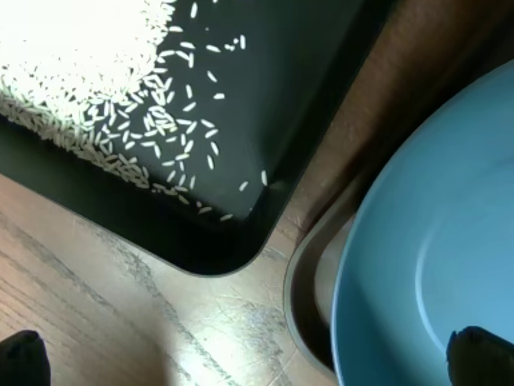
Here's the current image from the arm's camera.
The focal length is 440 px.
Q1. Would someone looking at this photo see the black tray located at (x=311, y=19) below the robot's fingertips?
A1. No.

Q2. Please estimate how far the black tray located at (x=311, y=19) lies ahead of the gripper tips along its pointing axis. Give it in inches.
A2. Close to 5.1 in.

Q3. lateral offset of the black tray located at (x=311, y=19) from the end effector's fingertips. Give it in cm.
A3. From here, 2.9 cm to the right.

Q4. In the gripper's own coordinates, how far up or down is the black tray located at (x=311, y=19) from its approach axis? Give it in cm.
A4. Move the gripper 6.0 cm up.

